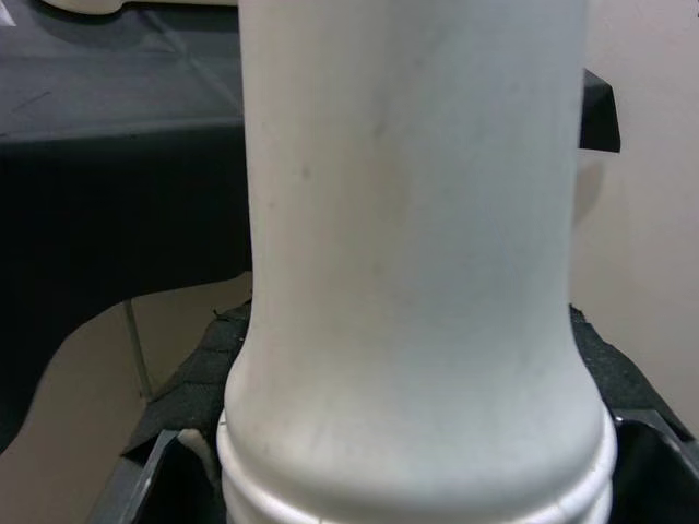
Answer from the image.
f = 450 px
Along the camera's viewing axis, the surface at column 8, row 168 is 18.6cm out.
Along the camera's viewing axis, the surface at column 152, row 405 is 6.5cm out.
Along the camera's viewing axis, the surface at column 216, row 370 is 7.0cm out.
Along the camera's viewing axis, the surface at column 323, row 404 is 5.6cm out.
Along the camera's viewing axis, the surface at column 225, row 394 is 6.5cm out.
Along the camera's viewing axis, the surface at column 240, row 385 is 6.3cm out.
